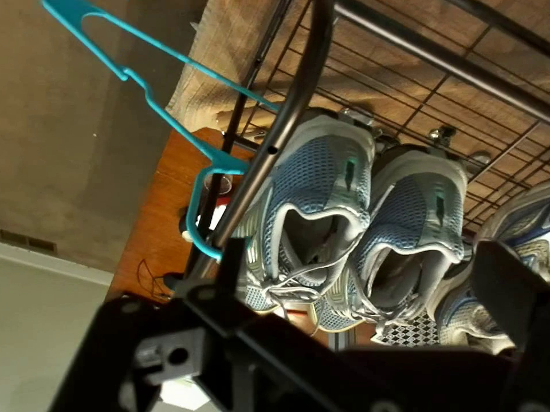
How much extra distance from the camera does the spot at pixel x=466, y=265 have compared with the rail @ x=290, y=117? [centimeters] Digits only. 22.4
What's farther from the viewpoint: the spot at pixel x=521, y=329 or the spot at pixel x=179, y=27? spot at pixel x=179, y=27
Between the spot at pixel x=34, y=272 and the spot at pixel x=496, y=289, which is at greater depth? spot at pixel x=34, y=272
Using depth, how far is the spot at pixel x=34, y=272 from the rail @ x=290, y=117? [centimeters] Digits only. 272.2
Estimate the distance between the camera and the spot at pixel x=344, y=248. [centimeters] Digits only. 33.9
